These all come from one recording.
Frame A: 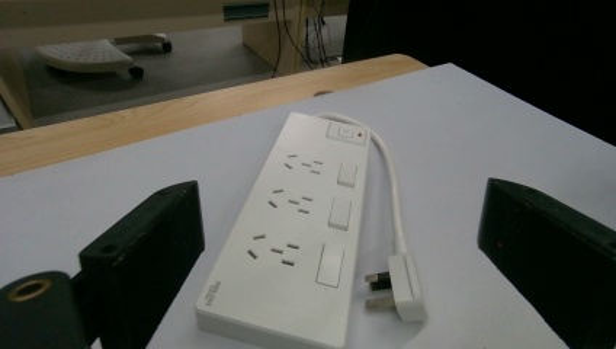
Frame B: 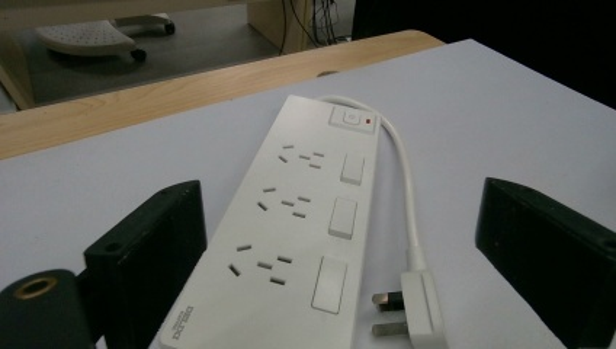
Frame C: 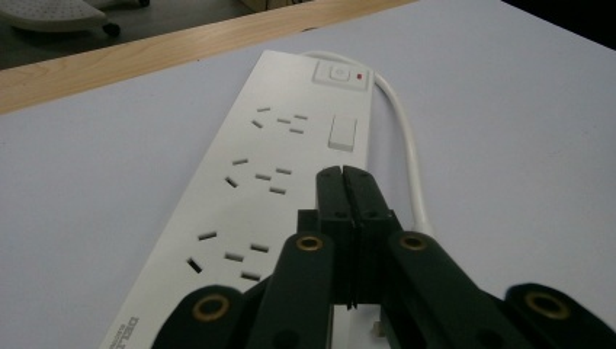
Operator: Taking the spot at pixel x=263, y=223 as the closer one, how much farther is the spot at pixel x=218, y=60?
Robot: 12.2 centimetres
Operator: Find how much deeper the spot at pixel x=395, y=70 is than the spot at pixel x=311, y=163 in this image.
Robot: 11.1 centimetres
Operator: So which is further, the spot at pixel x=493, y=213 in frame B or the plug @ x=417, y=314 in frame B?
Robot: the plug @ x=417, y=314 in frame B
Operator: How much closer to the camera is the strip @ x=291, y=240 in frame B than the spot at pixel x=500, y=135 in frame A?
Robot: 20.6 centimetres
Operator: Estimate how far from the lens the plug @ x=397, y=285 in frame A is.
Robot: 18.9 centimetres
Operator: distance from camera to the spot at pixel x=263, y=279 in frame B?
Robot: 16.2 centimetres
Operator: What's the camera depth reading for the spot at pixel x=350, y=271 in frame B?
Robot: 17.0 centimetres
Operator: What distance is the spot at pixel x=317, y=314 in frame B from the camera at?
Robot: 15.3 centimetres
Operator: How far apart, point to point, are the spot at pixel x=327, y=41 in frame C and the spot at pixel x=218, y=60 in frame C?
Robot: 10.5 centimetres
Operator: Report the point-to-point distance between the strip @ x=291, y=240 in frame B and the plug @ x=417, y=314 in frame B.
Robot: 7.5 centimetres
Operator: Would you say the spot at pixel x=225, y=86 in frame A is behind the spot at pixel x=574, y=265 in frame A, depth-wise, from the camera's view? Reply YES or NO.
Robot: YES
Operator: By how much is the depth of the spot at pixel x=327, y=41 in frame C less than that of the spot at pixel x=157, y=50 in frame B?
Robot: 134.2 centimetres
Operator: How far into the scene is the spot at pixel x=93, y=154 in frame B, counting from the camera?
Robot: 24.4 centimetres
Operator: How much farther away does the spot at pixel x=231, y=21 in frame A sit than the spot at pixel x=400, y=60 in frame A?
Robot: 77.9 centimetres
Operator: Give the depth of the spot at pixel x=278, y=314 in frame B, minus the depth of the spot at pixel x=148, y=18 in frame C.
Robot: -143.0 centimetres
